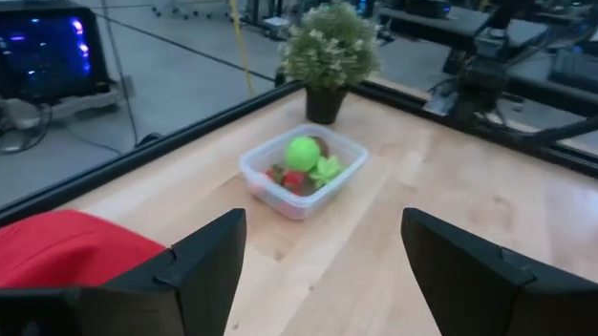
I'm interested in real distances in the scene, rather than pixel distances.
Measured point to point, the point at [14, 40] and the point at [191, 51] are one hundred seventy-six centimetres apart.
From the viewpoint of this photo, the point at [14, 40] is one hundred fifty-nine centimetres away.
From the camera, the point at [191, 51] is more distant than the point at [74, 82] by one hundred thirty-six centimetres.
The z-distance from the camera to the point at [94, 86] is one hundred ninety-five centimetres.
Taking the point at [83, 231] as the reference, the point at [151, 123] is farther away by one hundred seventy-six centimetres.
